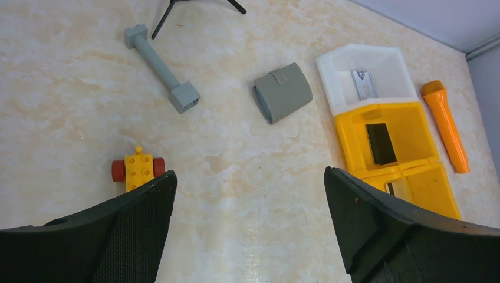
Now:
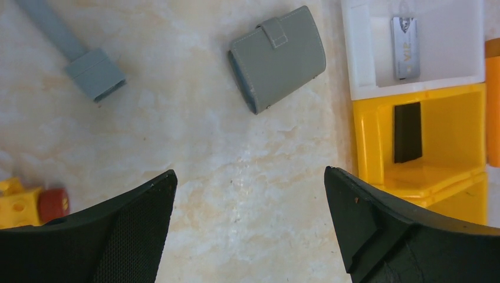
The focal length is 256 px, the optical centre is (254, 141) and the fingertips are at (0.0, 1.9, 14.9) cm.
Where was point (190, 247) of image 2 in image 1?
[235, 211]
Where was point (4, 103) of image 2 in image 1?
[135, 112]
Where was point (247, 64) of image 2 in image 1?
[265, 92]
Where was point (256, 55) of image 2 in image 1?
[269, 87]
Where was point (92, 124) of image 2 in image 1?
[177, 125]
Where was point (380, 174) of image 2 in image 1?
[362, 163]
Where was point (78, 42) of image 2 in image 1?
[176, 81]
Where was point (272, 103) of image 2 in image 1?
[281, 118]
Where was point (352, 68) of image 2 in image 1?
[329, 96]
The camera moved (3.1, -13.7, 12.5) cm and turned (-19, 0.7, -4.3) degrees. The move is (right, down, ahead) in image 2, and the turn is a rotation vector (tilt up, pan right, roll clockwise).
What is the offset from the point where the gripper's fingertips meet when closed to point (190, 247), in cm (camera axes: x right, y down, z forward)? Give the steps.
In image 1: (235, 211)
Lens distortion: small
Without the rotation = (235, 211) rotated by (19, -0.7, 4.3) degrees = (231, 123)
Parallax in y = 123 - 247 = -124 px
Pixels from centre = 123 - 141 = -18 px
Depth = (focal length * move down - pixels from centre * move ahead) / parallax = (256 * (-13.7) - (-18) * 12.5) / (-124) = (-3507.2 - (-225)) / (-124) = -3282.2 / (-124) = 26.5 cm
Right of the camera = (x - centre x) * depth / focal length = (190 - 254) * 26.5 / 256 = -6.6 cm
Down from the camera = (y - centre y) * depth / focal length = (247 - 141) * 26.5 / 256 = 11.0 cm
Offset = (right, down, depth) - fingertips = (-6.6, 11.0, 26.5) - (0.0, 1.9, 14.9) = (-6.6, 9.1, 11.6) cm
If I closed now, would that point be between the fingertips? no
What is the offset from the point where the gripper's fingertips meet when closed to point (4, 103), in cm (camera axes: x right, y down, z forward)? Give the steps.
In image 1: (135, 112)
Lens distortion: small
Without the rotation = (135, 112) rotated by (19, -0.7, 4.3) degrees = (124, 8)
Parallax in x = 124 - 4 = 120 px
Pixels from centre = 124 - 254 = -130 px
Depth = (focal length * move right - pixels from centre * move ahead) / parallax = (256 * 3.1 - (-130) * 12.5) / 120 = (793.6 - (-1625)) / 120 = 2418.6 / 120 = 20.2 cm
Right of the camera: about -20.0 cm
Down from the camera: about -3.0 cm
Offset = (right, down, depth) - fingertips = (-20.0, -3.0, 20.2) - (0.0, 1.9, 14.9) = (-20.0, -4.9, 5.3) cm
If I closed now, would that point be between the fingertips? no
